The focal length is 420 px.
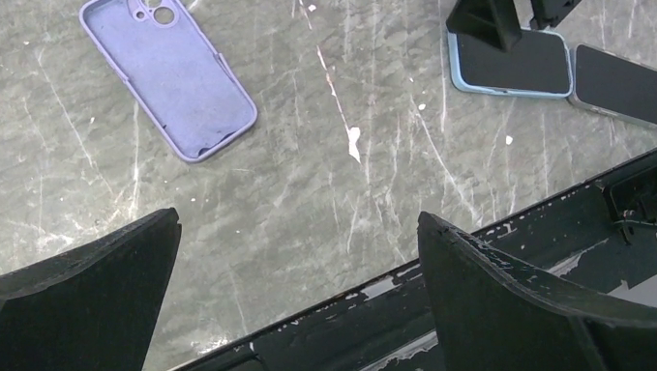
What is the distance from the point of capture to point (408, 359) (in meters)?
0.38

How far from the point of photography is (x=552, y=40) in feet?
1.53

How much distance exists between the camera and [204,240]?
33.5 centimetres

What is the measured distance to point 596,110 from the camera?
0.49 m

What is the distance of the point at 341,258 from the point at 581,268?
0.27 m

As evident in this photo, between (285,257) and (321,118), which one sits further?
(321,118)

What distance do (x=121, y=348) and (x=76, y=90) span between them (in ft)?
0.91

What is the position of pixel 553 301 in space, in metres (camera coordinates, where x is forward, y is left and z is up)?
(0.074, -0.039, -0.020)

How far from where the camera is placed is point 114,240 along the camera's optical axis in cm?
10.7

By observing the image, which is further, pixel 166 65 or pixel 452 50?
pixel 452 50

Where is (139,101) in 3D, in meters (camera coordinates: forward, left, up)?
(0.320, 0.148, 0.066)

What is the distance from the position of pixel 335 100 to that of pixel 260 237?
14.1cm

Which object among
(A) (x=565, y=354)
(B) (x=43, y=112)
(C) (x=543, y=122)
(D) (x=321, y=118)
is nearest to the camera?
(A) (x=565, y=354)

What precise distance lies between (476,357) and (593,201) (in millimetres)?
457

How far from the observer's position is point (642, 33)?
0.54 m

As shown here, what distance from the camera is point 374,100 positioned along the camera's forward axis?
1.307 feet

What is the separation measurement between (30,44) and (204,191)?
17.4 centimetres

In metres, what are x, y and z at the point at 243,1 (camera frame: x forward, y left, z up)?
(0.366, 0.077, 0.166)

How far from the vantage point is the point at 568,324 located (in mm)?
64

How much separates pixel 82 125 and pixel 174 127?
6.8 cm

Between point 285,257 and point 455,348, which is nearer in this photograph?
point 455,348

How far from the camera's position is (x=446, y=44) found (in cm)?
43.3

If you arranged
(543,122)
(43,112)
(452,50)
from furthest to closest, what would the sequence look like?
(543,122)
(452,50)
(43,112)
